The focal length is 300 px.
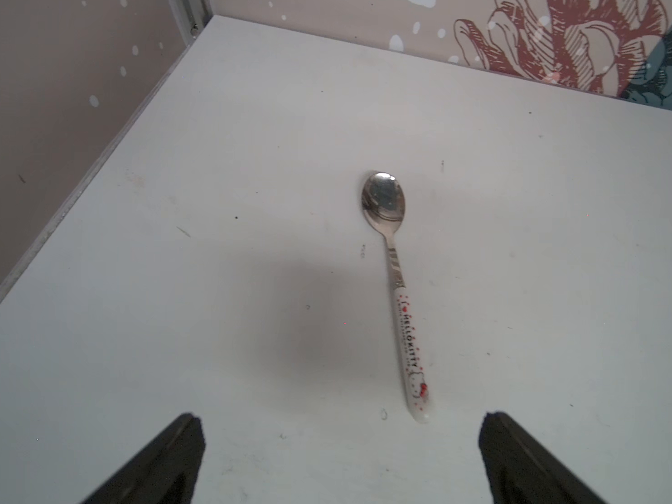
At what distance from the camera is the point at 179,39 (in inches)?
16.13

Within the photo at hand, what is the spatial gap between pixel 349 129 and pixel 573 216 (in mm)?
219

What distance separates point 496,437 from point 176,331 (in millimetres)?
202

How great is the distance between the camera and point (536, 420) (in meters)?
0.194

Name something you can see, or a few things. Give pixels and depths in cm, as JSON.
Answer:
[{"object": "spoon", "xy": [400, 293], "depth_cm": 21.9}]

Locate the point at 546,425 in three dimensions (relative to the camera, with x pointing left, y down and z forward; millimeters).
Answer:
(-136, 105, 193)

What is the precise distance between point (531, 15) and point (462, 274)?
308 mm

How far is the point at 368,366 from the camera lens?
8.10 inches

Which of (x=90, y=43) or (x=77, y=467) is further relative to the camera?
(x=90, y=43)

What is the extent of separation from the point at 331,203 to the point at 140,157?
179mm

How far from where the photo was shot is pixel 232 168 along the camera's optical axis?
278 mm

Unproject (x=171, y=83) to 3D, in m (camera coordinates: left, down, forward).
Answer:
(0.174, -0.168, 0.330)

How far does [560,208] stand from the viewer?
269mm

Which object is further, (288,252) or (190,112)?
(190,112)

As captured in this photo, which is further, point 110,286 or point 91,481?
point 110,286

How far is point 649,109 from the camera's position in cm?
33.4

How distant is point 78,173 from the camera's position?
0.315m

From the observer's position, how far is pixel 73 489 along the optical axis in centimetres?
17.5
